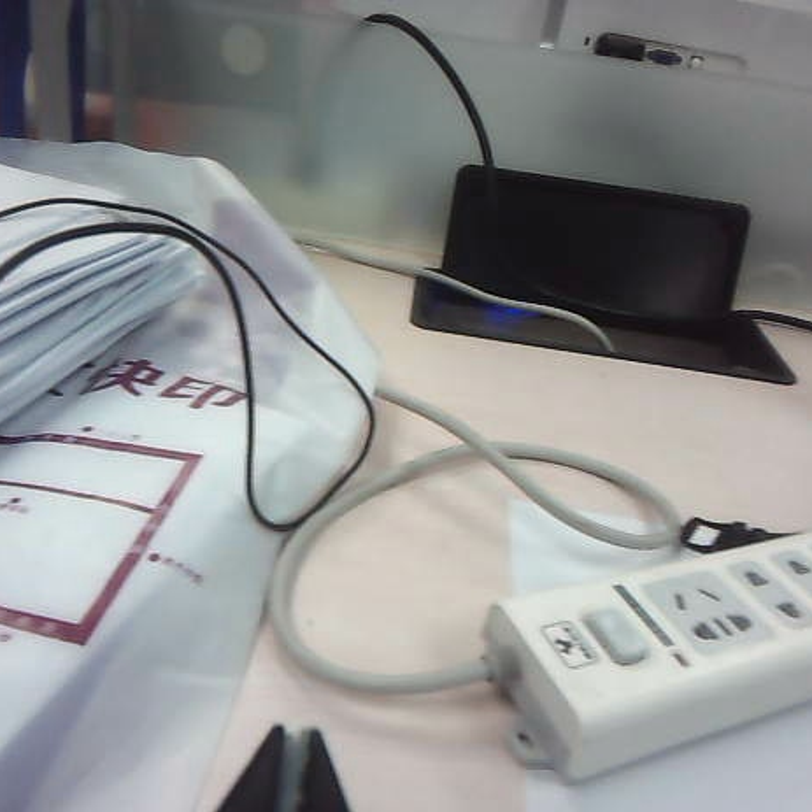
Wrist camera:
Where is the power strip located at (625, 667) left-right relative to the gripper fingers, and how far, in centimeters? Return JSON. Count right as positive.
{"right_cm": 9.0}
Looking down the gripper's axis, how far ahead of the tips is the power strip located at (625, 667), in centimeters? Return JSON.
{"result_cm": 12.4}
